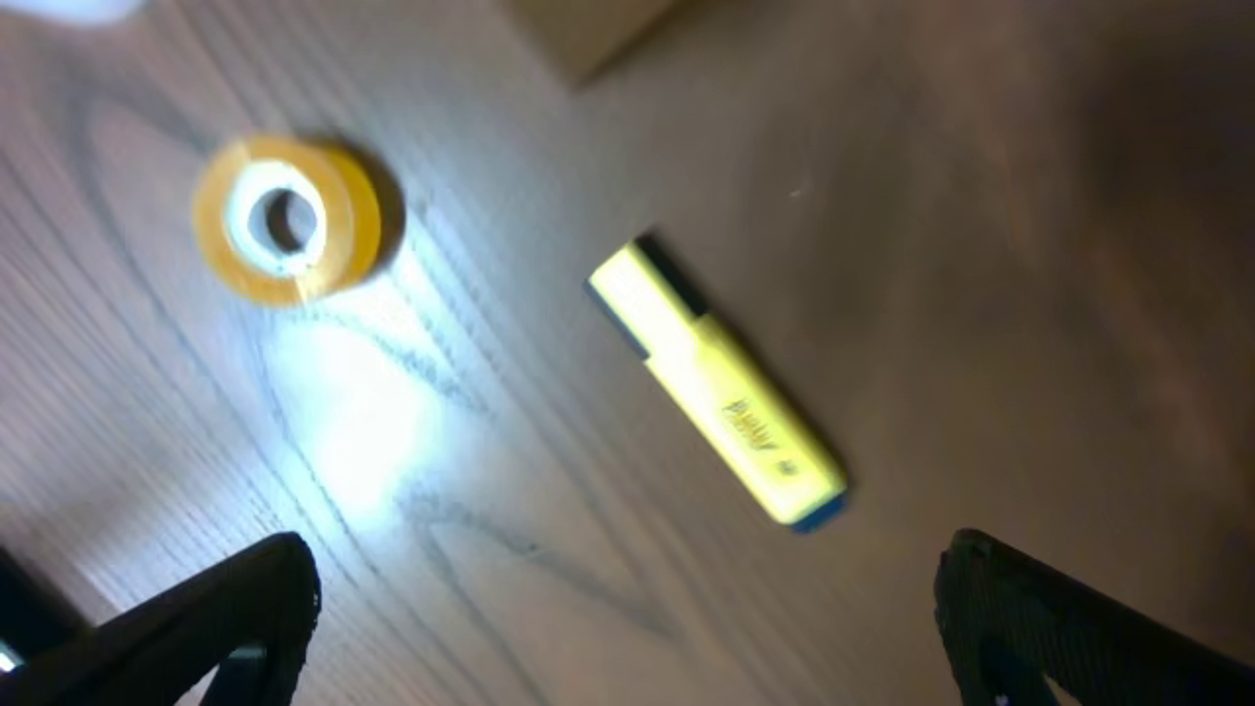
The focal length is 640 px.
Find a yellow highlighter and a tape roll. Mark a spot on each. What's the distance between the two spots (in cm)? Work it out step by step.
Yellow highlighter: at (699, 363), depth ≈ 20.7 cm
Tape roll: at (285, 273), depth ≈ 20.9 cm
Gap across the image ≈ 13.9 cm
Depth gap = 20.9 - 20.7 = 0.2 cm
Straight-line distance = sqrt(gap across the image^2 + depth gap^2) = sqrt(13.9^2 + 0.2^2) = 13.9 cm
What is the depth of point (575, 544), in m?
0.239
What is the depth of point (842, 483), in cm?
22.6
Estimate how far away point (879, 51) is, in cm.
19.4
